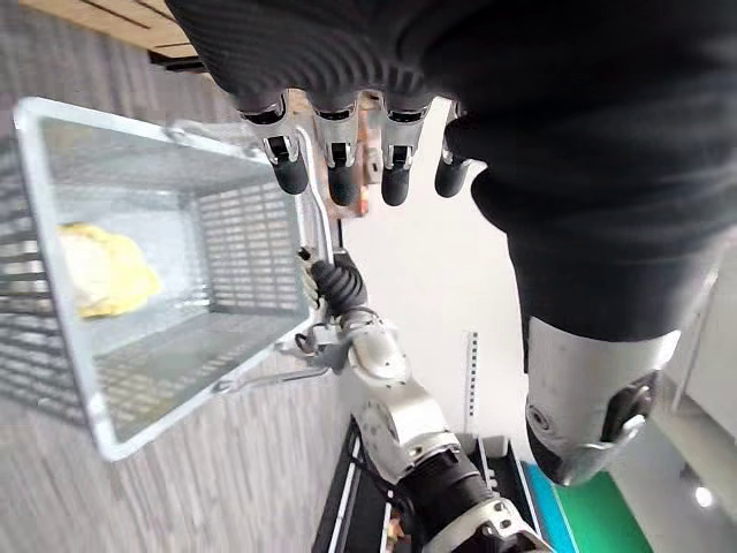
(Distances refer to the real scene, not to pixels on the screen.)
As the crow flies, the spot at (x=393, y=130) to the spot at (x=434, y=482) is 9.9 inches.
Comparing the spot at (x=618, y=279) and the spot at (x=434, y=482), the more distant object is the spot at (x=434, y=482).
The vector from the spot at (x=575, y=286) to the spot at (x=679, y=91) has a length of 1.5 inches.
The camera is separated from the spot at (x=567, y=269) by 2.8 inches.
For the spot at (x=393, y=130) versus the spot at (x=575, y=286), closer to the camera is the spot at (x=575, y=286).
